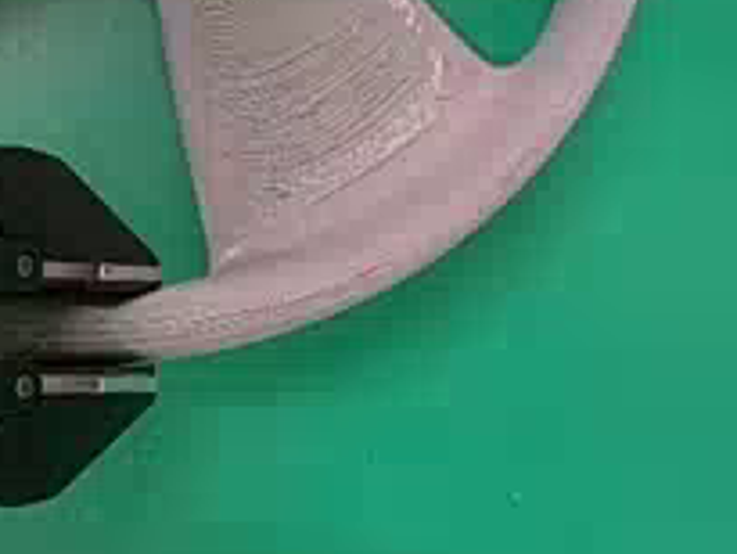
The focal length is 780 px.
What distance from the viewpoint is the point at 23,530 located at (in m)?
0.210

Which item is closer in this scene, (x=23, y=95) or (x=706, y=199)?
(x=23, y=95)

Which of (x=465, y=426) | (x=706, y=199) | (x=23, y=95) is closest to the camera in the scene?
(x=23, y=95)

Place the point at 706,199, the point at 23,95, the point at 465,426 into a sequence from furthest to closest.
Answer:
the point at 706,199 > the point at 465,426 > the point at 23,95

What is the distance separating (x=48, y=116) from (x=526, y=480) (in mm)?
182

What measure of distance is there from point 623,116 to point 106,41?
0.173 metres

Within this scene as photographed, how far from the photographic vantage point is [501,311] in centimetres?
25.8

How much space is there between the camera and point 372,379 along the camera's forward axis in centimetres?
24.2

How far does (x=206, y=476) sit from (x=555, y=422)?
0.385ft

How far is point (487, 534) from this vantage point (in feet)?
0.828

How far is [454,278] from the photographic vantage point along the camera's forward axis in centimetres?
25.4

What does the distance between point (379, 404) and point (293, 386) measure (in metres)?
0.028

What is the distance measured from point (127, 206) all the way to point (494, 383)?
4.91 inches

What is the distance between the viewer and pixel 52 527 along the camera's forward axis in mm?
213

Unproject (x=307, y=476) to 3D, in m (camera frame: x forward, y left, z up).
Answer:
(0.234, 0.018, -0.060)

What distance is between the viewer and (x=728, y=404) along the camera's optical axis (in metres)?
0.290

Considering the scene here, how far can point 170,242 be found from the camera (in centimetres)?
22.8

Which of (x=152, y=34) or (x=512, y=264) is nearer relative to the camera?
(x=152, y=34)

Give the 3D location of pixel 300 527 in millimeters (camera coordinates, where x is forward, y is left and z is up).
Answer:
(233, 20, -75)

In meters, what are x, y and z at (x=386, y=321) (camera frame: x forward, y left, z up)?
(0.245, -0.006, -0.014)

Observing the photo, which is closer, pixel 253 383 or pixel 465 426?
pixel 253 383

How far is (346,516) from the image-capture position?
237mm

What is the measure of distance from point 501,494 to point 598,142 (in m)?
0.130
